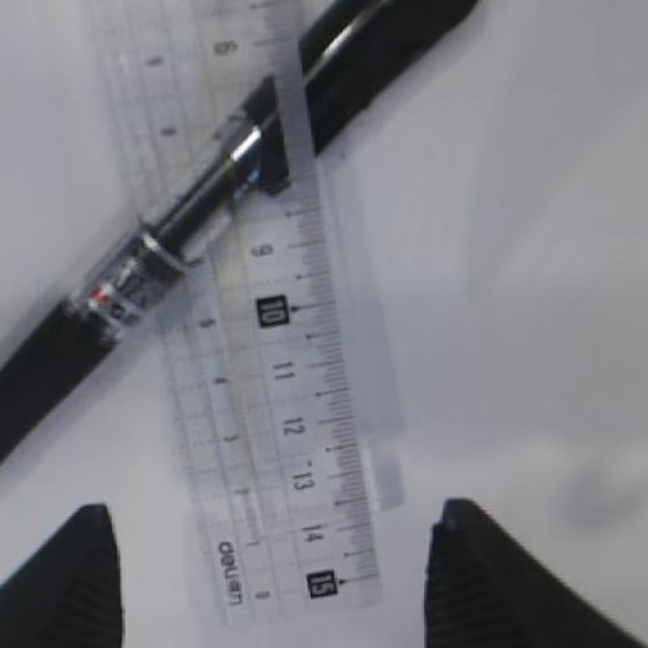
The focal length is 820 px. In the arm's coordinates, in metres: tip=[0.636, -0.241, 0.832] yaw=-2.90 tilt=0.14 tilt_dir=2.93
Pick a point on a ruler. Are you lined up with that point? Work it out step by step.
Ruler: at (268, 304)
Spot straight below the gripper: (245, 418)
Offset right in the picture: about 0.004 m
Offset up in the picture: about 0.021 m
Picture right, in the arm's axes = (cos(yaw), sin(yaw)) = (cos(-2.90), sin(-2.90)) = (-0.971, -0.239)
Picture up, in the arm's axes = (-sin(yaw), cos(yaw)) = (0.239, -0.971)
Move = offset right * picture right + offset up * picture up = 0.004 * (-0.971, -0.239) + 0.021 * (0.239, -0.971) = (0.001, -0.021) m
Target = tip + move = (0.636, -0.241) + (0.001, -0.021) = (0.637, -0.262) m
Length of the move = sqrt(0.001^2 + (-0.021)^2) = 0.021 m
Lined up (within 0.02 m)? 0.021 >= 0.02, so no
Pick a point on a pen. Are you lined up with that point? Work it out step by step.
Pen: at (186, 234)
Spot straight below the gripper: (245, 418)
Offset right in the picture: about -0.010 m
Offset up in the picture: about 0.034 m
Picture right, in the arm's axes = (cos(yaw), sin(yaw)) = (cos(-2.90), sin(-2.90)) = (-0.971, -0.239)
Picture up, in the arm's axes = (-sin(yaw), cos(yaw)) = (0.239, -0.971)
Move = offset right * picture right + offset up * picture up = -0.010 * (-0.971, -0.239) + 0.034 * (0.239, -0.971) = (0.018, -0.031) m
Target = tip + move = (0.636, -0.241) + (0.018, -0.031) = (0.654, -0.272) m
Length of the move = sqrt(0.018^2 + (-0.031)^2) = 0.036 m
Lined up (within 0.02 m)? 0.036 >= 0.02, so no
